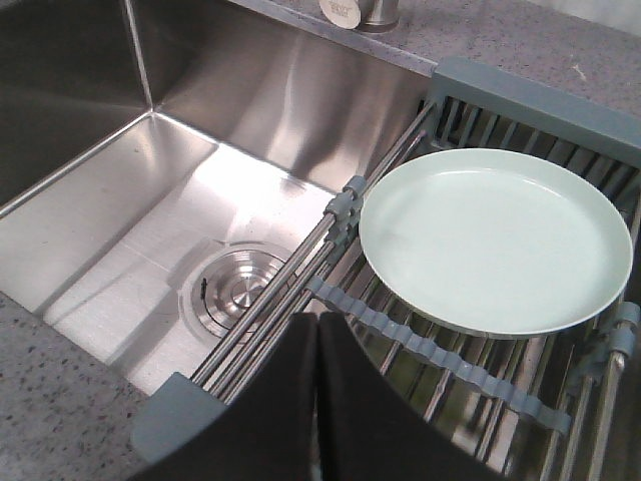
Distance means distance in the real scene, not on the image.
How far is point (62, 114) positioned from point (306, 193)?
27.8 centimetres

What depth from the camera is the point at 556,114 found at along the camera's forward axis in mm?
379

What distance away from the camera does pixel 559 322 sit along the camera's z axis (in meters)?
0.287

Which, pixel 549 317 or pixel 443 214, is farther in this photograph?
pixel 443 214

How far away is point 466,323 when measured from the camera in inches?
11.61

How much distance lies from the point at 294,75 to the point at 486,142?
0.666ft

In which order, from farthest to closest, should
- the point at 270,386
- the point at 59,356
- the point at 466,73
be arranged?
1. the point at 466,73
2. the point at 59,356
3. the point at 270,386

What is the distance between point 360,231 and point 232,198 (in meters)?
0.281

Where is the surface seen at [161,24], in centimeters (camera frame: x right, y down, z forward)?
(-17.9, -21.9, 55.7)

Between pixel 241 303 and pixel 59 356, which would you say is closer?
pixel 59 356

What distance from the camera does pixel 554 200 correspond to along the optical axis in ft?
1.213

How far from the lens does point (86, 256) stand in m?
0.504

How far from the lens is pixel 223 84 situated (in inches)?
22.53

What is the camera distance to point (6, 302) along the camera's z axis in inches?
10.28

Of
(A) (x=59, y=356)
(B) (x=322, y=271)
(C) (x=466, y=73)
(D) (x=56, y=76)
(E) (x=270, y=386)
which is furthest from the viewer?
(D) (x=56, y=76)

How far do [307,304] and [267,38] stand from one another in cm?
30.9

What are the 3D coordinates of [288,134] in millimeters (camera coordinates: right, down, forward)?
(-38, -99, 563)

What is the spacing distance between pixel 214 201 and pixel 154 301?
142 millimetres

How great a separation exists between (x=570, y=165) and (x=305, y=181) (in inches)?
11.59

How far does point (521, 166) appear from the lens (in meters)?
0.386

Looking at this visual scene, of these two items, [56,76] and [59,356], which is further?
[56,76]

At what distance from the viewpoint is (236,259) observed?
517 mm

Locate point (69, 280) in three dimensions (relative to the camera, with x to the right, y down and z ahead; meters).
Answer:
(-0.244, 0.056, 0.483)
